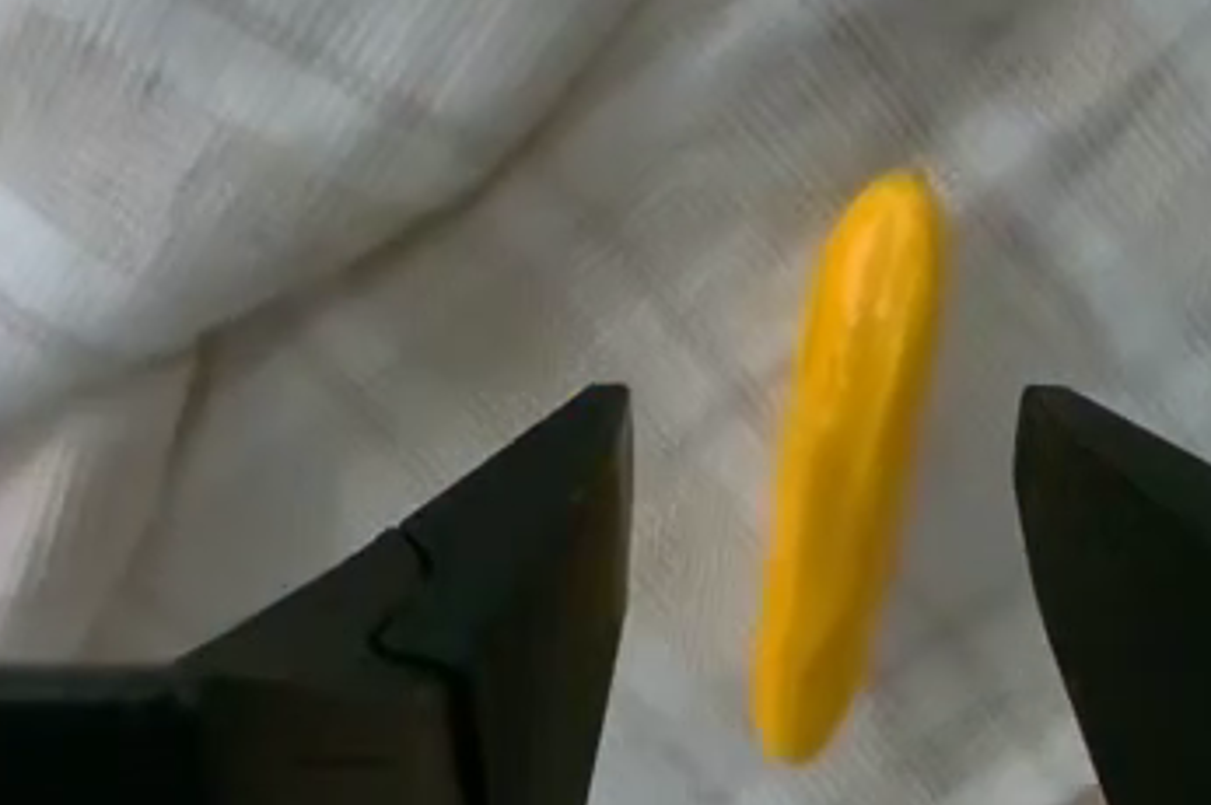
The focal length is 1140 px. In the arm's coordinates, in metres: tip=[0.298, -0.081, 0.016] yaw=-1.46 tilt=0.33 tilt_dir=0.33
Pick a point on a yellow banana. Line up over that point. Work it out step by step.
Yellow banana: at (880, 285)
Spot straight below the gripper: (845, 423)
Gap right in the image ≈ 0.004 m
Gap up in the image ≈ 0.015 m
Image right, in the arm's axes = (cos(yaw), sin(yaw)) = (cos(-1.46), sin(-1.46)) = (0.111, -0.994)
Image up, in the arm's axes = (-sin(yaw), cos(yaw)) = (0.994, 0.111)
Move = gap right × image right + gap up × image up = 0.004 × (0.111, -0.994) + 0.015 × (0.994, 0.111) = (0.015, -0.002) m
New position = tip + move = (0.298, -0.081) + (0.015, -0.002) = (0.313, -0.083) m
Length of the move = √(0.015² + (-0.002)²) = 0.015 m
Already lined up (within 0.02 m)? 0.015 < 0.02, so yes
